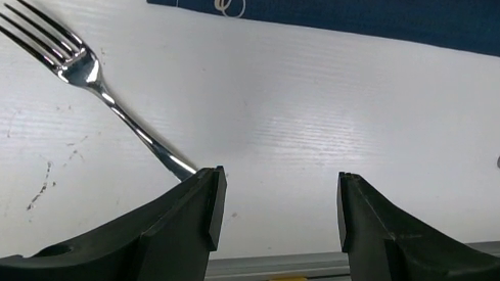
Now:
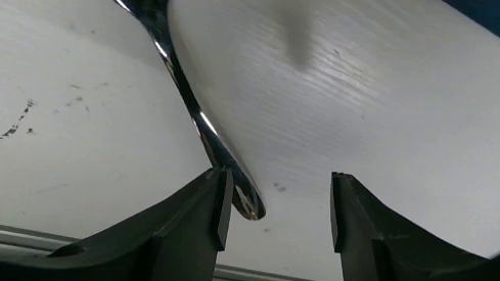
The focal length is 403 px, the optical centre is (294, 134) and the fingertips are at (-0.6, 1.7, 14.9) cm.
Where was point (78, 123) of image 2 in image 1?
[79, 169]
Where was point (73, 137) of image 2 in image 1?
[80, 180]
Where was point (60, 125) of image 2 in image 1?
[70, 174]
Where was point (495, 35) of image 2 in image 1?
[283, 24]
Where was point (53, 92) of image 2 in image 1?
[59, 152]
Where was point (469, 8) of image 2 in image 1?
[255, 16]
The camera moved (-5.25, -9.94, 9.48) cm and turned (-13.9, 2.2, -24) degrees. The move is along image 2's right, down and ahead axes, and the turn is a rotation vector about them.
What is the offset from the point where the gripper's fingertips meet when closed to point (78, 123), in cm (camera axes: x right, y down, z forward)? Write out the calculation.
Match in image 1: (79, 169)
Lens distortion: small
Corrected for the turn = (79, 169) rotated by (13.9, -2.2, 24) degrees = (76, -27)
Parallax in y = -27 − 123 = -150 px
Pixels from centre = -27 − 134 = -161 px
Depth = (focal length × move down − pixels from centre × move ahead) / parallax = (403 × (-9.94) − (-161) × 9.48) / (-150) = (-4005.82 − (-1526.28)) / (-150) = -2479.54 / (-150) = 16.5 cm
Right of the camera = (x − centre x) × depth / focal length = (78 − 294) × 16.5 / 403 = -8.8 cm
Down from the camera = (y − centre y) × depth / focal length = (123 − 134) × 16.5 / 403 = -0.5 cm
Offset = (right, down, depth) − fingertips = (-8.8, -0.5, 16.5) − (-0.6, 1.7, 14.9) = (-8.2, -2.2, 1.6) cm
If I closed now, would that point be between the fingertips? no
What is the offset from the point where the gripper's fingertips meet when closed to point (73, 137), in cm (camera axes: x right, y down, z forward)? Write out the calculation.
Match in image 1: (80, 180)
Lens distortion: small
Corrected for the turn = (80, 180) rotated by (13.9, -2.2, 24) degrees = (74, -15)
Parallax in y = -15 − 137 = -152 px
Pixels from centre = -15 − 134 = -149 px
Depth = (focal length × move down − pixels from centre × move ahead) / parallax = (403 × (-9.94) − (-149) × 9.48) / (-152) = (-4005.82 − (-1412.52)) / (-152) = -2593.3 / (-152) = 17.1 cm
Right of the camera = (x − centre x) × depth / focal length = (73 − 294) × 17.1 / 403 = -9.4 cm
Down from the camera = (y − centre y) × depth / focal length = (137 − 134) × 17.1 / 403 = 0.1 cm
Offset = (right, down, depth) − fingertips = (-9.4, 0.1, 17.1) − (-0.6, 1.7, 14.9) = (-8.8, -1.6, 2.2) cm
If I closed now, would that point be between the fingertips? no
